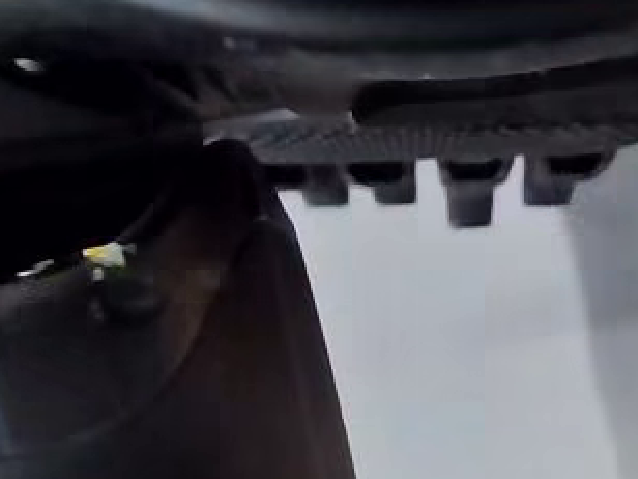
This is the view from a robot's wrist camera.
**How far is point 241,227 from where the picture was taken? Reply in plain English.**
7 cm.

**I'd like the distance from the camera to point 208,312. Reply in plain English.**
About 7 cm.

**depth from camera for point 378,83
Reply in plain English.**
Looks like 7 cm.

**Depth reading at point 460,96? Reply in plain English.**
It's 7 cm away.

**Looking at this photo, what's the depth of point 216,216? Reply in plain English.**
Depth: 7 cm.

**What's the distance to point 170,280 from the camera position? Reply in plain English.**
Around 6 cm.

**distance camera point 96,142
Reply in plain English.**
It's 7 cm away.

